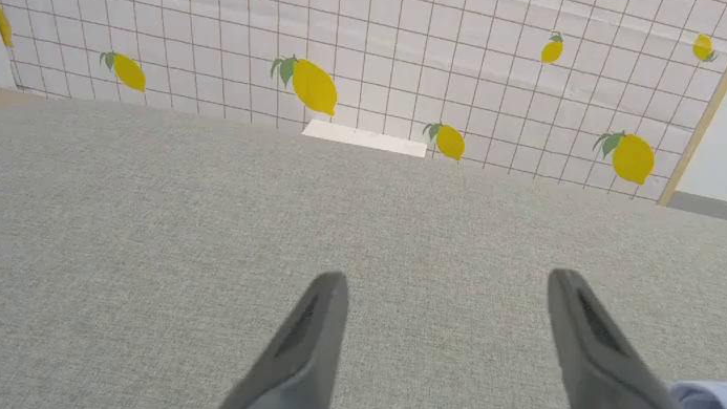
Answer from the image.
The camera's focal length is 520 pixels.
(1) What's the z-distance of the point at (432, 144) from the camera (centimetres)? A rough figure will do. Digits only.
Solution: 94
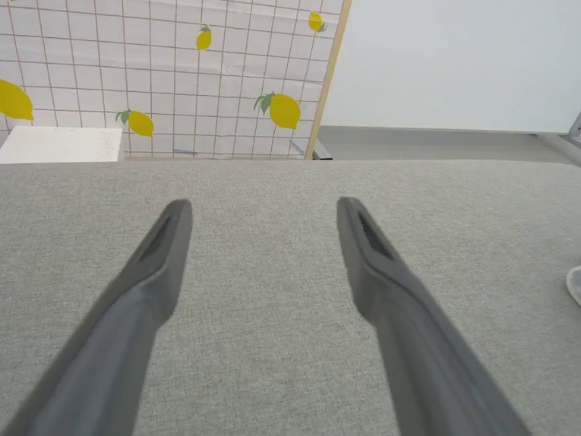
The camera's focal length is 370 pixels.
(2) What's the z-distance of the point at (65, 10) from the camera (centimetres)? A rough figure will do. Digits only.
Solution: 59
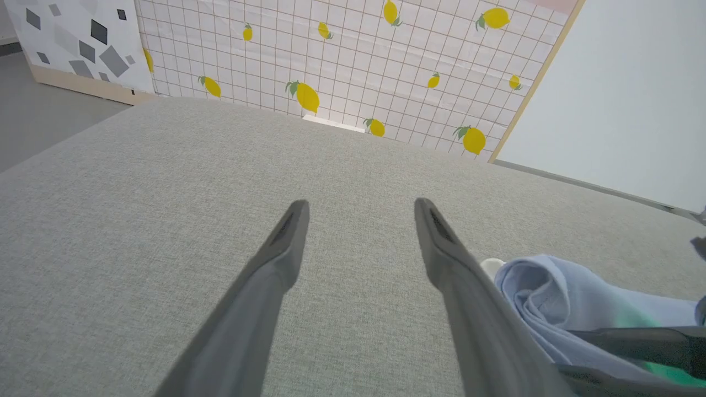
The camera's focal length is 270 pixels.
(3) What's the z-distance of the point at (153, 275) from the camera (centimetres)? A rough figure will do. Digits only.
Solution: 18
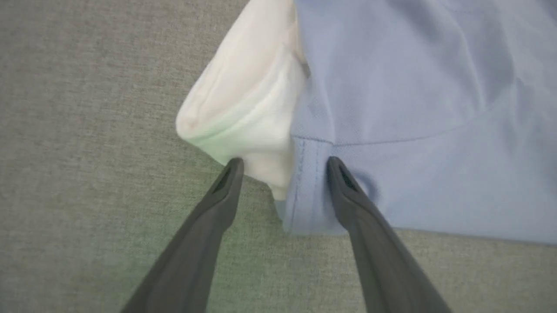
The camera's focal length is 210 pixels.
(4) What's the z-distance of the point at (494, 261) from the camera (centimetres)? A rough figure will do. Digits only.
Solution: 12
